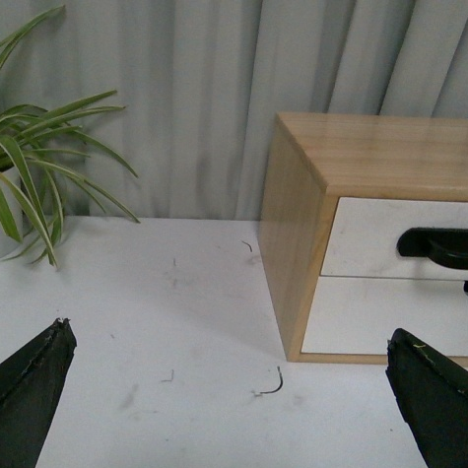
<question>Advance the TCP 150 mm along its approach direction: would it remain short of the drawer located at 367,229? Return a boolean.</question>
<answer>True</answer>
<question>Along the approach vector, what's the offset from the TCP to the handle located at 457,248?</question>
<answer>About 0.204 m</answer>
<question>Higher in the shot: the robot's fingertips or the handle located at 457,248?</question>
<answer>The handle located at 457,248</answer>
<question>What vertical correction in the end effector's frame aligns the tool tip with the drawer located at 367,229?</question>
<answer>Down 0.090 m</answer>
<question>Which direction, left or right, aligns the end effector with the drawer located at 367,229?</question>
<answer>Right</answer>
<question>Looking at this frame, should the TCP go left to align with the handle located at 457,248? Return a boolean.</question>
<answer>False</answer>
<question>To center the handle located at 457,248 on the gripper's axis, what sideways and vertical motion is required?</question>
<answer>Right 0.218 m, down 0.100 m</answer>
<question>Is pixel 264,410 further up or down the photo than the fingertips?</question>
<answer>Down</answer>
